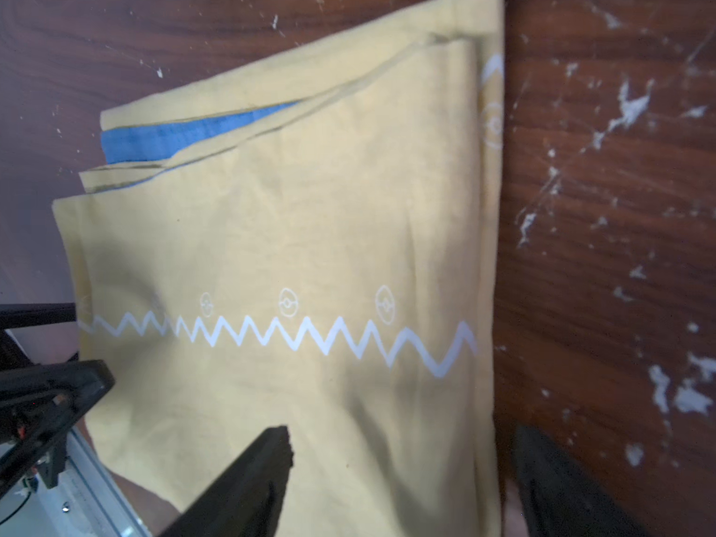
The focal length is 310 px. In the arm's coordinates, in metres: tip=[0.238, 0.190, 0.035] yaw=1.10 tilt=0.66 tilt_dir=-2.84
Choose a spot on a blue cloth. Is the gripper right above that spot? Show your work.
Blue cloth: pixel (139, 142)
Spot straight below the gripper: (403, 422)
Gap right in the image ~ -0.168 m
Gap up in the image ~ 0.116 m
Image right, in the arm's axes = (cos(yaw), sin(yaw)) = (cos(1.10), sin(1.10)) = (0.454, 0.891)
Image up, in the arm's axes = (-sin(yaw), cos(yaw)) = (-0.891, 0.454)
Move = gap right * image right + gap up * image up = -0.168 * (0.454, 0.891) + 0.116 * (-0.891, 0.454) = (-0.180, -0.097) m
Goal = tip + move = (0.238, 0.190) + (-0.180, -0.097) = (0.058, 0.093) m
Length of the move = sqrt((-0.180)**2 + (-0.097)**2) = 0.204 m
Lined up (within 0.02 m)? 0.204 >= 0.02, so no
